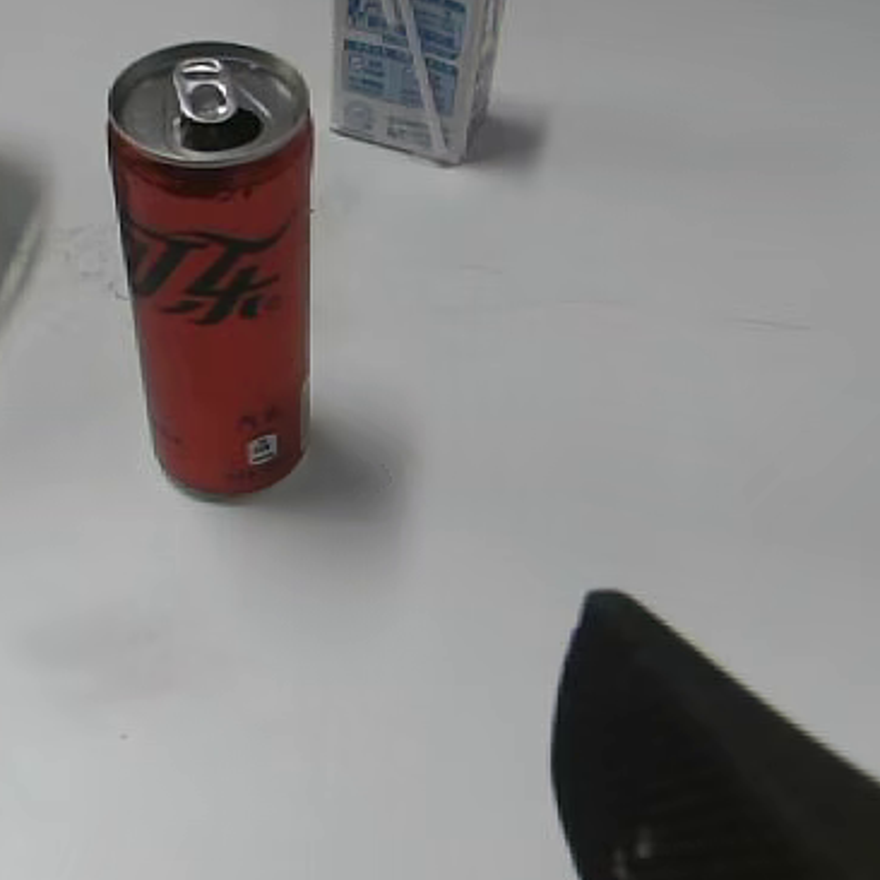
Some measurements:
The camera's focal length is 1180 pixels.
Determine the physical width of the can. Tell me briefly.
5.6 cm, roughly.
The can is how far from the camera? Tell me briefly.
About 34.4 cm.
